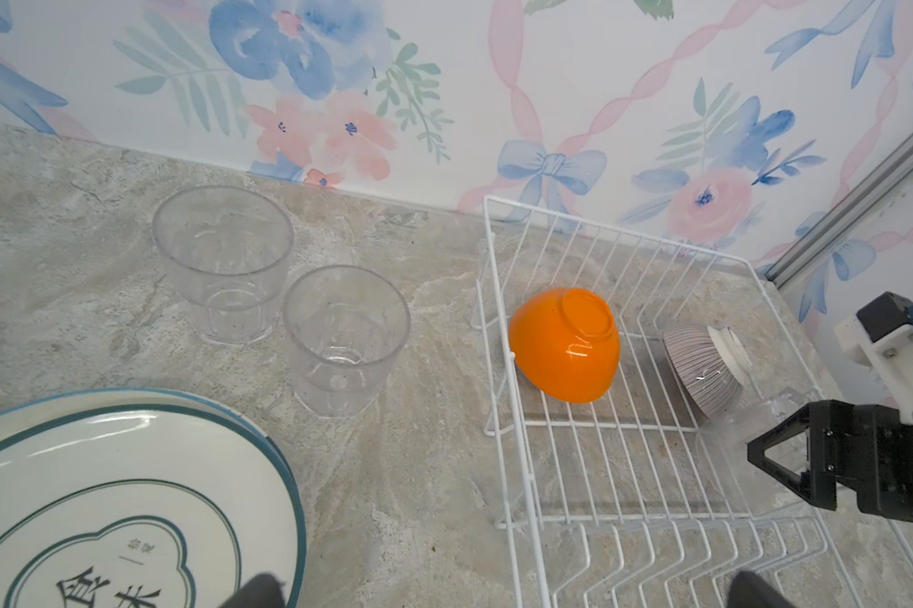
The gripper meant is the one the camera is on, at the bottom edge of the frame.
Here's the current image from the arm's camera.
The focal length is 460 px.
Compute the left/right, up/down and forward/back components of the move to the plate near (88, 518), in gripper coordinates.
Left 22.3 centimetres, down 10.4 centimetres, forward 12.0 centimetres

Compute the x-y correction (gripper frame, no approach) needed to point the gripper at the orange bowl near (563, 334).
Right 5.7 centimetres, down 9.5 centimetres

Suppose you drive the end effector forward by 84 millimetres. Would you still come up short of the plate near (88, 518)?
Yes

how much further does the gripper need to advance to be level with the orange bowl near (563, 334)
Around 30.4 centimetres

